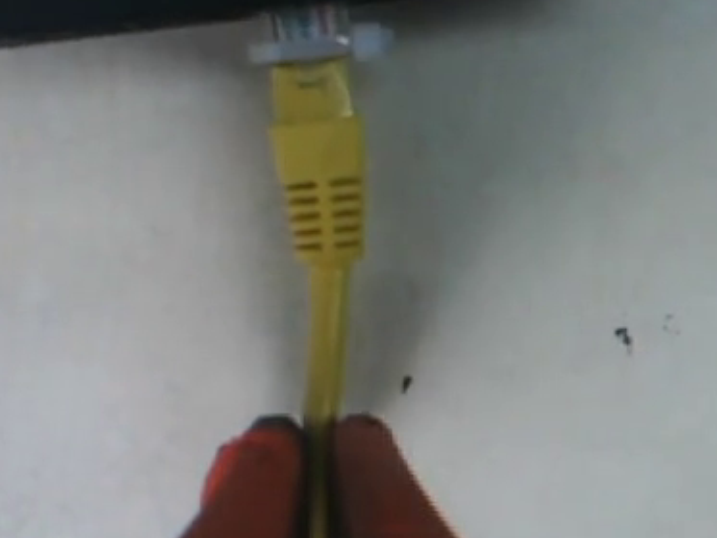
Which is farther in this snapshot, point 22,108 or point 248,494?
point 22,108

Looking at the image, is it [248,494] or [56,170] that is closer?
[248,494]

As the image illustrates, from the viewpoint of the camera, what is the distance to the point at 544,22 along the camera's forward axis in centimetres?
13.3

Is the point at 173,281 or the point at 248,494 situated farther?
the point at 173,281

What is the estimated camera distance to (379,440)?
0.109m

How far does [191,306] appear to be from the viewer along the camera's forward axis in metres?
0.133

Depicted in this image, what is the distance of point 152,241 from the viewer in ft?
0.430

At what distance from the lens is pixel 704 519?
148 millimetres

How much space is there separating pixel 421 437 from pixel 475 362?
0.044ft

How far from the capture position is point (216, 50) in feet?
0.421

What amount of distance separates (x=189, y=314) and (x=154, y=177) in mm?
20

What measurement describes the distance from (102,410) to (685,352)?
8.5cm

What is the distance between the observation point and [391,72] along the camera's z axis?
13.2 centimetres

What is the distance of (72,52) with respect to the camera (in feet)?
0.413

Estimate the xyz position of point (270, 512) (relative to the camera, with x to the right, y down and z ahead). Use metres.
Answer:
(-0.008, 0.023, 0.090)

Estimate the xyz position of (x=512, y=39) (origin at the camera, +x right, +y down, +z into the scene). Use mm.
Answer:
(22, -32, 133)

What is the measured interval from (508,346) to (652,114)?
0.039 meters

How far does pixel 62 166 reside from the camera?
0.128 metres

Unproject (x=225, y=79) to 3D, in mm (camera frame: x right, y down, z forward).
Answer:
(-18, -26, 129)

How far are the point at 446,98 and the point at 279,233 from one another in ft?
0.099

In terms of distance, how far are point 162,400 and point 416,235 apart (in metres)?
0.043
